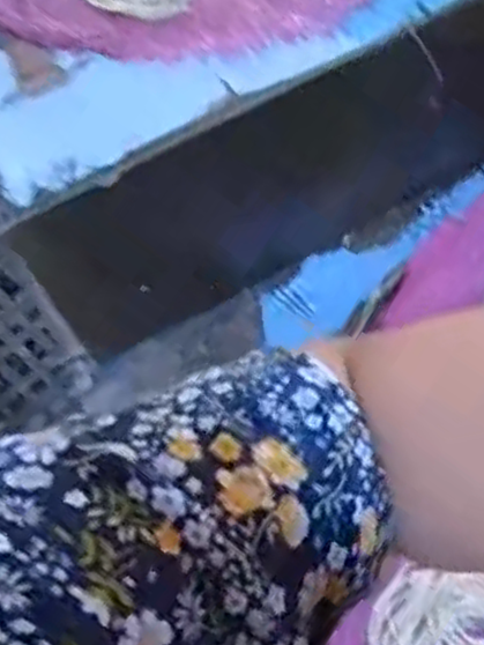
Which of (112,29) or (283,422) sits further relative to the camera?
(112,29)

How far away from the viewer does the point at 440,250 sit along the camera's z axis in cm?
42.7

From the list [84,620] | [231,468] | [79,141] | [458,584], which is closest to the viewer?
[84,620]

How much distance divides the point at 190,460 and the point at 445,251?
0.245 m

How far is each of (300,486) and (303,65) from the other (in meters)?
0.286

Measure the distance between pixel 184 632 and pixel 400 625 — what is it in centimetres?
20.1

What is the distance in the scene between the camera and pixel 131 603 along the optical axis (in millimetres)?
197

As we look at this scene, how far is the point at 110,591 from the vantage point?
19.6cm

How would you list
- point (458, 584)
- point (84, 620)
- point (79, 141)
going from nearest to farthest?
point (84, 620) → point (458, 584) → point (79, 141)

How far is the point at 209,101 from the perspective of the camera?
1.461 feet

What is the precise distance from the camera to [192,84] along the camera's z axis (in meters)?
0.449

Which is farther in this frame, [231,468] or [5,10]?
[5,10]

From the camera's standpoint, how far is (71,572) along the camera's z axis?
19.4 centimetres

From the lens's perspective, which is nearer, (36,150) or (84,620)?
(84,620)

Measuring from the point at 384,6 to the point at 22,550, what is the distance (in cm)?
38.3

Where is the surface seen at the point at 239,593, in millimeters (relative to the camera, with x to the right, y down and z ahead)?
(0, 66, 209)

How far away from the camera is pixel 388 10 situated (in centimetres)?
46.2

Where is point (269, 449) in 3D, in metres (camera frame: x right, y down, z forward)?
(0.008, 0.035, 0.234)

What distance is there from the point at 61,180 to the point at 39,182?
0.043 ft

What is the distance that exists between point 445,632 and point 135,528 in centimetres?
21.7

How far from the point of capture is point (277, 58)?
1.482ft

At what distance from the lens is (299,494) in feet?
0.761

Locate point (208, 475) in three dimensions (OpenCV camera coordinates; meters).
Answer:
(-0.008, 0.040, 0.224)
